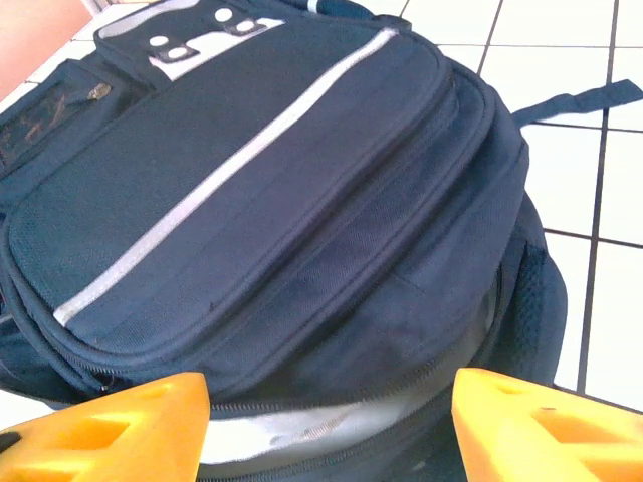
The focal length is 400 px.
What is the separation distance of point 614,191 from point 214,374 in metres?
0.27

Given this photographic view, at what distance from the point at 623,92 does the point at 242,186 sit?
0.31m

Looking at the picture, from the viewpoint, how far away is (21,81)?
590mm

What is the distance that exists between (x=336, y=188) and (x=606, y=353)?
174mm

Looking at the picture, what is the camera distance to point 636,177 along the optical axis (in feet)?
0.86

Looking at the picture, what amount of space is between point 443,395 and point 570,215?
170 millimetres

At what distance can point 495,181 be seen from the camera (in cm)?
17.0

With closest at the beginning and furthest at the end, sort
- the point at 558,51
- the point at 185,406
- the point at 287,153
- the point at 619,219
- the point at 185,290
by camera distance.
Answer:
1. the point at 185,406
2. the point at 185,290
3. the point at 287,153
4. the point at 619,219
5. the point at 558,51

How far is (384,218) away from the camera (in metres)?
0.17

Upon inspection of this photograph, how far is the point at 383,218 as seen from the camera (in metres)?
0.17

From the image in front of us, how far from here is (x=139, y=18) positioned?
35.3 centimetres

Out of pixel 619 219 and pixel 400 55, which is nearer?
pixel 400 55

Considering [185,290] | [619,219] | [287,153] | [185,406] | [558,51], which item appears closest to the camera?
[185,406]

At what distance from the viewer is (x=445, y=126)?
0.19 meters

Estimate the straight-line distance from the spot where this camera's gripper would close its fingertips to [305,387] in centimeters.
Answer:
6.4

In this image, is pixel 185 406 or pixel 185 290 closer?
pixel 185 406

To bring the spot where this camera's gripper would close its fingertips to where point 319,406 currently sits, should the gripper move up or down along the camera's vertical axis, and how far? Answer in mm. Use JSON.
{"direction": "down", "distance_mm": 27}

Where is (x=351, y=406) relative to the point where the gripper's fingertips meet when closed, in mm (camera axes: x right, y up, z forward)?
(10, -28, 60)

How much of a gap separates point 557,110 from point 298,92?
22.0cm

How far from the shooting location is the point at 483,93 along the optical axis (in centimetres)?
19.1

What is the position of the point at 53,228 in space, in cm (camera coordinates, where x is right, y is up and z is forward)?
(-13.8, 0.9, 20.3)

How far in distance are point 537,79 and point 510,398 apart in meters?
0.34

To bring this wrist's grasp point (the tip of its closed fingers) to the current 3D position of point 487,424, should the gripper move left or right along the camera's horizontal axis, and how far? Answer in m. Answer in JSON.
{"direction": "right", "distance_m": 0.030}

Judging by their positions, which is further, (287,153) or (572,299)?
(572,299)

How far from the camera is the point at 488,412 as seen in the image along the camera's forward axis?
74 millimetres

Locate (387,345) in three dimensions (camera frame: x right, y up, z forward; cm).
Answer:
(2.6, -3.9, 15.4)

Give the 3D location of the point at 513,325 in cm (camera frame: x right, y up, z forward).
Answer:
(9.0, -3.8, 18.5)
